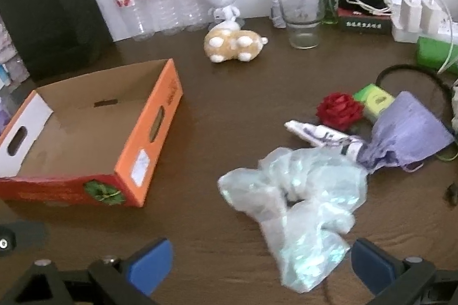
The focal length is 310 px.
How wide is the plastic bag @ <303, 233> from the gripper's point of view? 118 millimetres
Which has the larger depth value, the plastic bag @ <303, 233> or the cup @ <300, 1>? The cup
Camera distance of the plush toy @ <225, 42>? 507 millimetres
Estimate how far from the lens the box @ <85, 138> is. 469 millimetres
